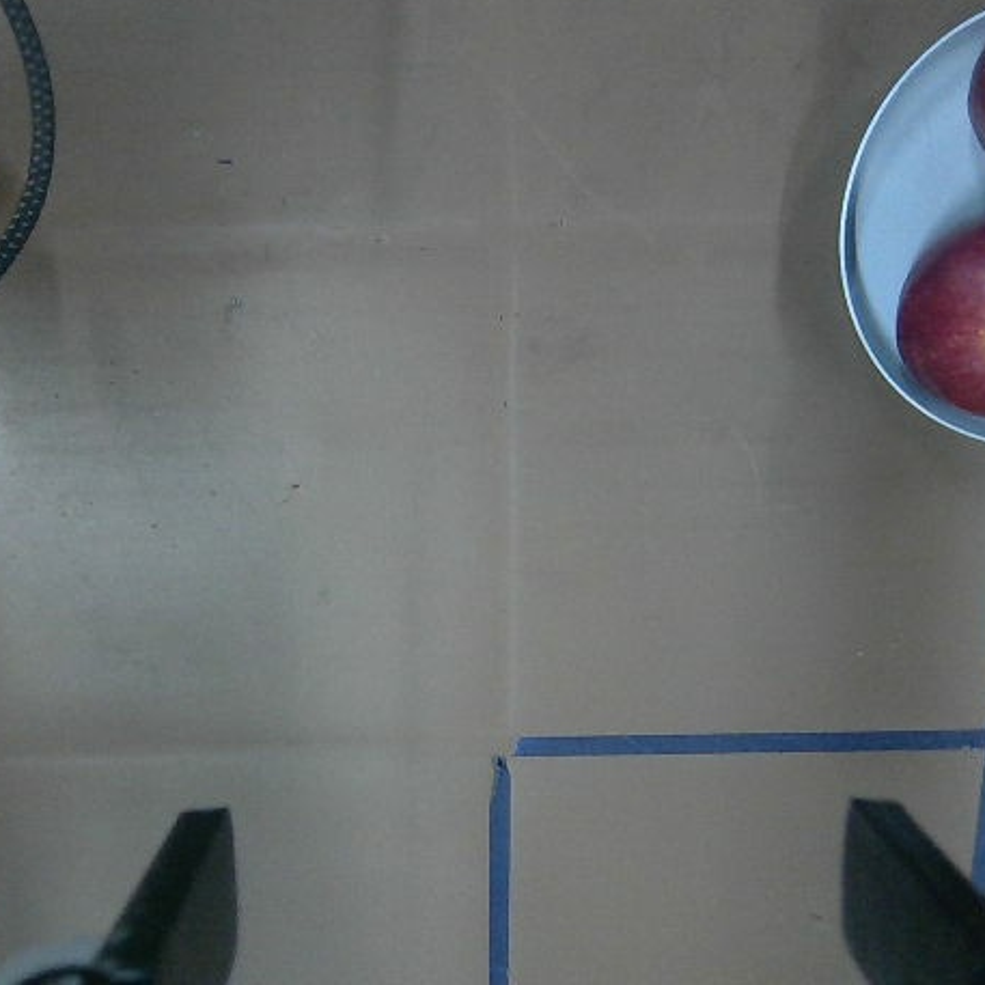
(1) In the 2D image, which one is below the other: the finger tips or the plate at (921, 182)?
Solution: the finger tips
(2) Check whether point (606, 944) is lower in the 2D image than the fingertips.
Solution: yes
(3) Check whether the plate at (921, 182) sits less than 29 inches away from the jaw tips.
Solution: yes
